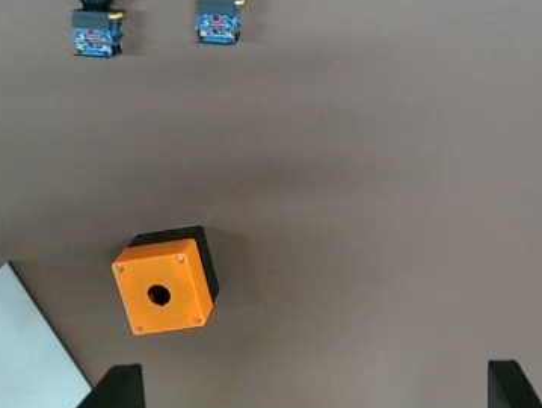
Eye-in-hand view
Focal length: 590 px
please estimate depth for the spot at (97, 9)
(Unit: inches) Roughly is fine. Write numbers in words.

Twenty-one inches

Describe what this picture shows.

An orange and black box with a round hole in its face sits on a plain greyish-brown surface, with two small blue and dark grey items at the top edge, a pale flat panel at the left, and dark gripper fingers at the bottom.

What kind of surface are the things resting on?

A plain greyish-brown surface

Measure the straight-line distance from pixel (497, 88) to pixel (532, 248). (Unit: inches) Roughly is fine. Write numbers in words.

Seven inches

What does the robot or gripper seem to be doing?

It seems to be positioned above the work surface, perhaps getting ready to pick something up, with nothing held between its fingers.

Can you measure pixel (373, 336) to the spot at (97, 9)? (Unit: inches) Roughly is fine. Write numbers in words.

Seventeen inches

